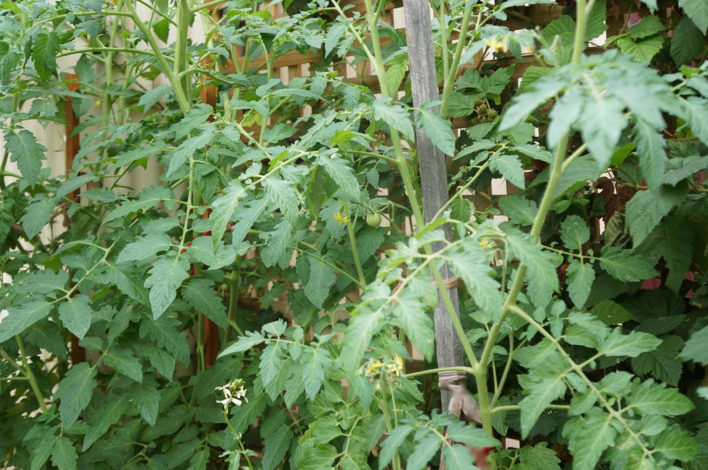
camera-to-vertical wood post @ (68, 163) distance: 2.2 m
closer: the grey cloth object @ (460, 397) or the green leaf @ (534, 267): the green leaf
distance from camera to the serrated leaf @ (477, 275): 1.0 m
